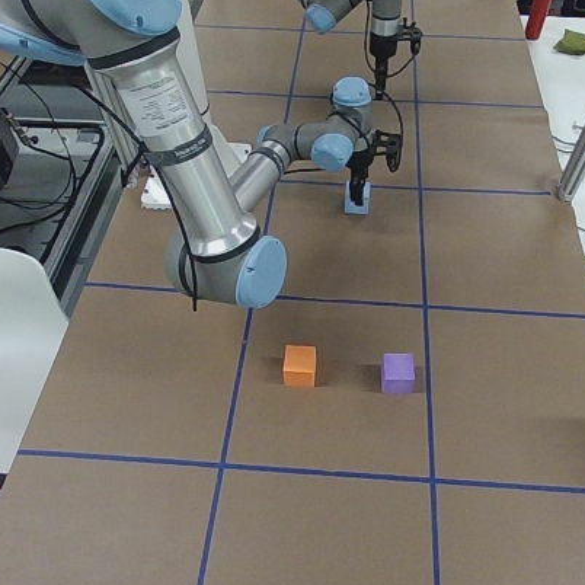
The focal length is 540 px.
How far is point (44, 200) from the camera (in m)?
2.452
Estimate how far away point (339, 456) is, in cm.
102.9
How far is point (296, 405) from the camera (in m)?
1.090
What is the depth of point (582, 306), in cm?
123.3
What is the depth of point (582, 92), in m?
1.898
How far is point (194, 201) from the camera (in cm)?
75.2
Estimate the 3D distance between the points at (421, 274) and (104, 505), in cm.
83.4
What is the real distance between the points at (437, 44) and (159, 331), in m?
1.427
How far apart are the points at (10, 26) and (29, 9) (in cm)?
4.0
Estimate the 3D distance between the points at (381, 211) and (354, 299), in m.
0.295
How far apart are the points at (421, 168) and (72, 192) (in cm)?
171.2
